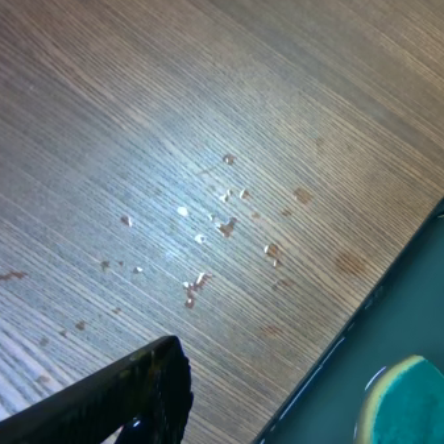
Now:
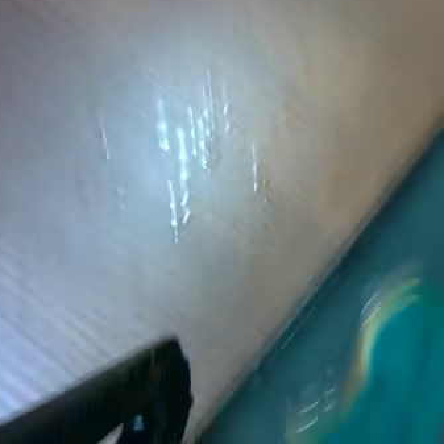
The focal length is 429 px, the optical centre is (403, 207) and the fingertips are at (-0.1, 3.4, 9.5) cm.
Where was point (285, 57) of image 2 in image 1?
[296, 130]
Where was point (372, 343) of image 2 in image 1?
[375, 412]
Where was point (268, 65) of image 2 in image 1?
[280, 137]
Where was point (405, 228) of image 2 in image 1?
[408, 297]
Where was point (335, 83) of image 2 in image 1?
[343, 156]
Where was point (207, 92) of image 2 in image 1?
[223, 162]
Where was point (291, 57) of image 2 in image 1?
[302, 130]
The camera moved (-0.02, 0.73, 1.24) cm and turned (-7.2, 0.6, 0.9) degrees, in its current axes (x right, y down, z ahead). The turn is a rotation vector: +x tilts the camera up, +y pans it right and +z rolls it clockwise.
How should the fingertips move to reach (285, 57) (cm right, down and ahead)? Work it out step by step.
In image 1: (296, 130)
Lens distortion: small
Without the rotation = (296, 130) rotated by (7.2, -0.6, -0.9) degrees = (286, 74)
Parallax in y = 74 − 57 = 17 px
Pixels from centre = 74 − 207 = -133 px
Depth = (focal length × move down − pixels from centre × move ahead) ÷ parallax = (429 × 0.73 − (-133) × 1.24) ÷ 17 = (313.17 − (-164.92)) ÷ 17 = 478.09 ÷ 17 = 28.1 cm
Right of the camera = (x − centre x) × depth ÷ focal length = (285 − 403) × 28.1 ÷ 429 = -7.7 cm
Down from the camera = (y − centre y) × depth ÷ focal length = (57 − 207) × 28.1 ÷ 429 = -9.8 cm
Offset = (right, down, depth) − fingertips = (-7.7, -9.8, 28.1) − (-0.1, 3.4, 9.5) = (-7.6, -13.2, 18.6) cm
Is that point where the fingertips would close? no
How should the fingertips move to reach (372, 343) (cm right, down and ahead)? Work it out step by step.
In image 1: (375, 412)
Lens distortion: small
Without the rotation = (375, 412) rotated by (7.2, -0.6, -0.9) degrees = (375, 350)
Parallax in y = 350 − 343 = 7 px, too small to triangulate
Estimated depth ≈ 26.3 cm
Right of the camera = (x − centre x) × depth ÷ focal length = (372 − 403) × 26.3 ÷ 429 = -1.9 cm
Down from the camera = (y − centre y) × depth ÷ focal length = (343 − 207) × 26.3 ÷ 429 = 8.3 cm
Offset = (right, down, depth) − fingertips = (-1.9, 8.3, 26.3) − (-0.1, 3.4, 9.5) = (-1.8, 4.9, 16.8) cm
Is that point where the fingertips would close? no
